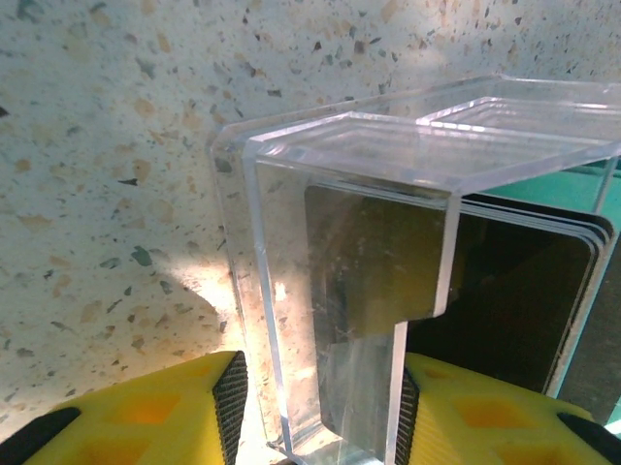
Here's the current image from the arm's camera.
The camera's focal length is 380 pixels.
- Suppose the lens faces south horizontally: is the credit cards at column 524, row 292 more to the west or east of the image centre?
A) east
B) west
- B)
- Which way should the camera pan to bring the credit cards at column 524, row 292 to the centre of the view, left or right?
A) left
B) right
- B)
